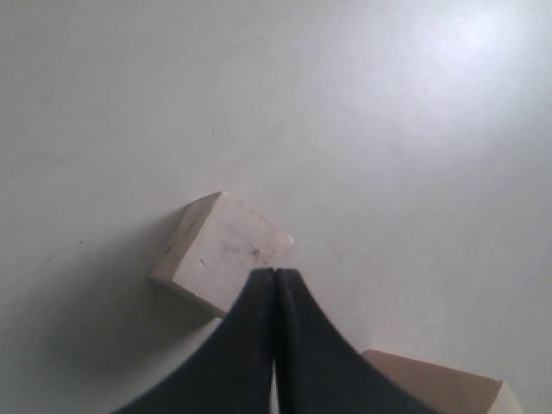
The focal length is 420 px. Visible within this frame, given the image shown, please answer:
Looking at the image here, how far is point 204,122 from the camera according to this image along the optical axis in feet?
0.709

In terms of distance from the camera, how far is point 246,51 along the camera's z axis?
9.34 inches

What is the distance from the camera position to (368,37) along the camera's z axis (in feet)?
0.949

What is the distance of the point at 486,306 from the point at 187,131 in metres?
0.238

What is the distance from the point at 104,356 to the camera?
0.572 feet

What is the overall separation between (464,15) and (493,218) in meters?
0.167

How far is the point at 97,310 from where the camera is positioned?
17.6cm

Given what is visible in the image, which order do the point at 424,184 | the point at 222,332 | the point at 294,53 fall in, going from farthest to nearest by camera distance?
the point at 424,184
the point at 294,53
the point at 222,332

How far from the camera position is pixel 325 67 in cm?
26.5

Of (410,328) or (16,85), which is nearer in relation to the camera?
(16,85)

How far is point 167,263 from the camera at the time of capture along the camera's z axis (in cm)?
17.4

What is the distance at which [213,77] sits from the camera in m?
0.224

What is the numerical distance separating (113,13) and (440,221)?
0.234m

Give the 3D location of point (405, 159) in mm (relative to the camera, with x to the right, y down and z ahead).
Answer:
(88, -19, 285)

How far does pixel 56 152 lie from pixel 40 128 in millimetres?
11

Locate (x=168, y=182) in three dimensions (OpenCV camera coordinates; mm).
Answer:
(-50, -3, 201)

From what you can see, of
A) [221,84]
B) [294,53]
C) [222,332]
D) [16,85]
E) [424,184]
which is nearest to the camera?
[222,332]

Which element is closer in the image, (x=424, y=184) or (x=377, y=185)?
(x=377, y=185)

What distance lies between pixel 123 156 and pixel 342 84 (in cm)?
14.5

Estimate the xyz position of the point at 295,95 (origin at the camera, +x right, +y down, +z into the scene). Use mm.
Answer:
(12, -54, 249)

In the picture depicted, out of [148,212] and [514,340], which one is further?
[514,340]

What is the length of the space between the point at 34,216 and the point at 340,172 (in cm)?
16.1

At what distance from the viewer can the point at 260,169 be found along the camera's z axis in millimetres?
227
